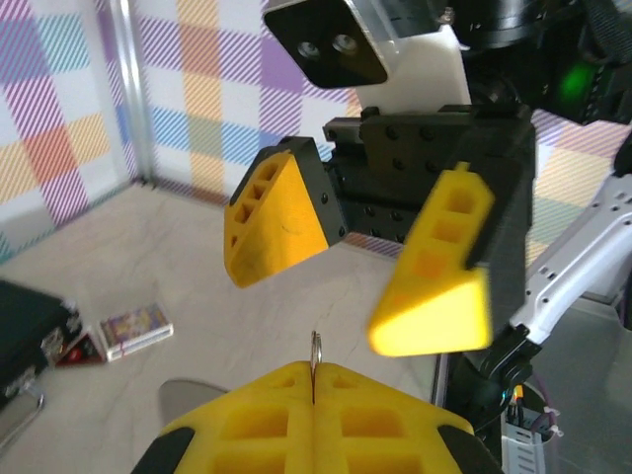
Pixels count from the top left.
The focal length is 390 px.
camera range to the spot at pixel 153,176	95.8 centimetres
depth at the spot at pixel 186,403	47.7 centimetres
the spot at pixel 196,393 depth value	49.0 centimetres
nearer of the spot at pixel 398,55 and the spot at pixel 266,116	the spot at pixel 398,55
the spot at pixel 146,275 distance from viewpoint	65.6 centimetres
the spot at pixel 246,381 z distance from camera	51.1 centimetres
